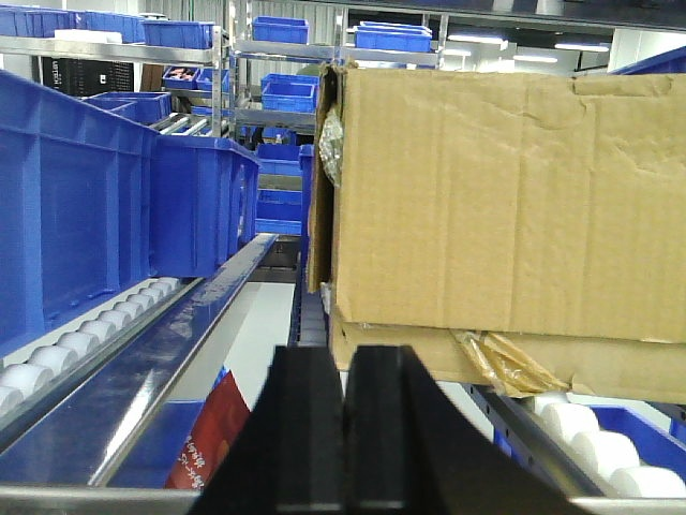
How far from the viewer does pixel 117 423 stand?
0.675 feet

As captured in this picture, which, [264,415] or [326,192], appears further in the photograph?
[326,192]

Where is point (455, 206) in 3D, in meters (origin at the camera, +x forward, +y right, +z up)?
(0.317, 0.065, 0.020)

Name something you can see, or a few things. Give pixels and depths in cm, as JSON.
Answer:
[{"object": "cardboard box", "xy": [504, 203], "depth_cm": 31.5}]

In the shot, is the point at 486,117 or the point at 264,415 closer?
the point at 264,415

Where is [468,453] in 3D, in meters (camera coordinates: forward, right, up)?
(0.076, 0.017, -0.030)

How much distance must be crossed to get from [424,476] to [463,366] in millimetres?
265

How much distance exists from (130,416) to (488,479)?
181 millimetres

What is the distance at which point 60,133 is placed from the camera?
1.186 ft

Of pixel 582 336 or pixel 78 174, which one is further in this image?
pixel 78 174

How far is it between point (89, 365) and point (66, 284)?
0.211ft

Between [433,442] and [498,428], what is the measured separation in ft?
0.943

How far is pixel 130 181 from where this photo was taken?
19.88 inches

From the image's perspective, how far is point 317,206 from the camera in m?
0.342

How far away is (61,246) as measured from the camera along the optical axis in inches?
14.83

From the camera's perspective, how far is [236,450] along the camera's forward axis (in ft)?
0.262

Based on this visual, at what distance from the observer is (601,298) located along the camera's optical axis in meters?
0.313

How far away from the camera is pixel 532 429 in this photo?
0.996 ft
